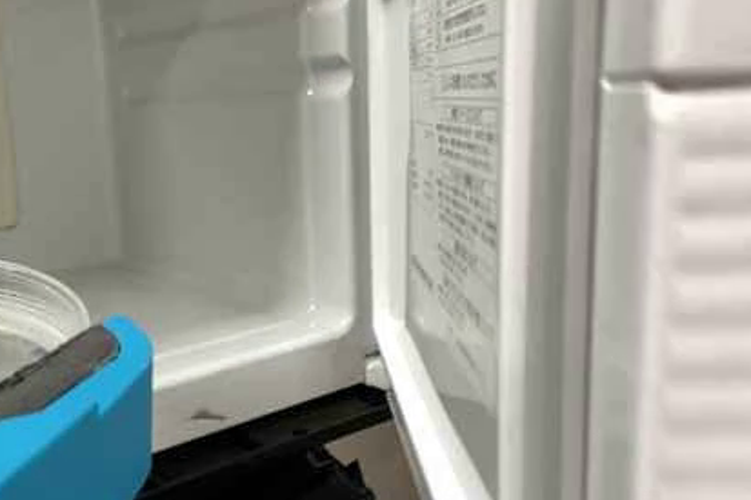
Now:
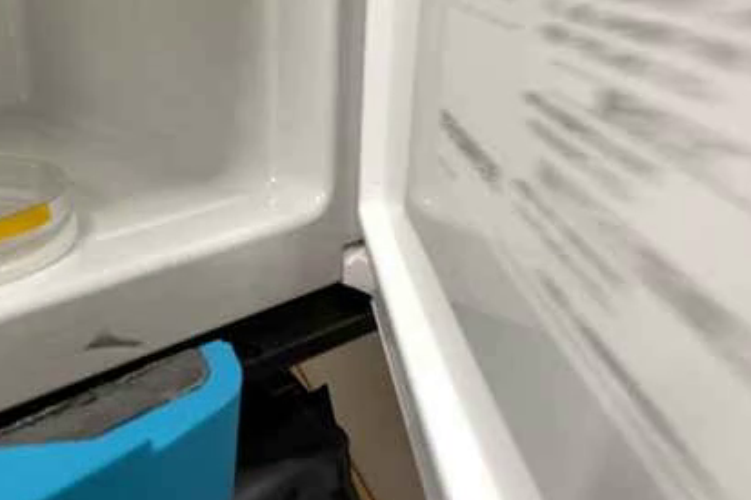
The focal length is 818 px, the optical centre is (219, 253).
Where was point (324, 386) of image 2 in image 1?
[355, 461]
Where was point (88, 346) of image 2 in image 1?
[191, 417]
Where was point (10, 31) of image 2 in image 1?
[107, 208]
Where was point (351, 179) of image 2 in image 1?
[367, 306]
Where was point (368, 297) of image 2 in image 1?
[383, 392]
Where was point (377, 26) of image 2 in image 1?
[377, 205]
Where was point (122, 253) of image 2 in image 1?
[212, 357]
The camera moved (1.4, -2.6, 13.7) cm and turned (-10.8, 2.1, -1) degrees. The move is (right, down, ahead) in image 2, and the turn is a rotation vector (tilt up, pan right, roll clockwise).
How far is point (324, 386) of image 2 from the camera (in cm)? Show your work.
In image 1: (355, 461)
Lens distortion: small
Without the rotation = (355, 461) rotated by (10.8, -2.1, 1) degrees = (319, 304)
Disparity in y = 304 - 386 = -82 px
Pixels from centre = 304 - 253 = 51 px
Depth = (focal length * move down - pixels from centre * move ahead) / disparity = (818 * (-2.6) - 51 * 13.7) / (-82) = (-2126.8 - 698.7) / (-82) = -2825.5 / (-82) = 34.5 cm
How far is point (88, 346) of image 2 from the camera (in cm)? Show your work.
In image 1: (191, 417)
Lens distortion: small
Without the rotation = (191, 417) rotated by (10.8, -2.1, 1) degrees = (160, 260)
Disparity in y = 260 - 346 = -86 px
Pixels from centre = 260 - 253 = 7 px
Depth = (focal length * move down - pixels from centre * move ahead) / disparity = (818 * (-2.6) - 7 * 13.7) / (-86) = (-2126.8 - 95.9) / (-86) = -2222.7 / (-86) = 25.8 cm
